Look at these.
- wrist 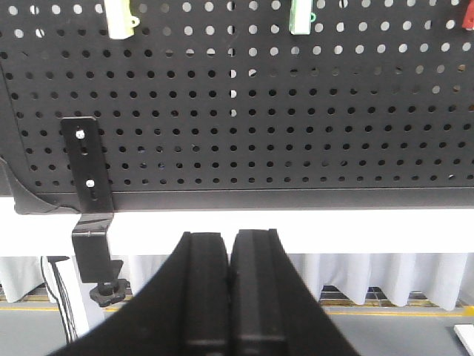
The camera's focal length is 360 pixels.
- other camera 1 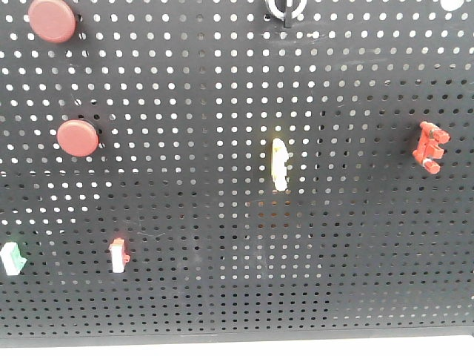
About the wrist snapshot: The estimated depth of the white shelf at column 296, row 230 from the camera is 0.33 meters.
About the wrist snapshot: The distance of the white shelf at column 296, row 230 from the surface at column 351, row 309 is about 1.15 meters.
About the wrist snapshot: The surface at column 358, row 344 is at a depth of 1.20 meters.
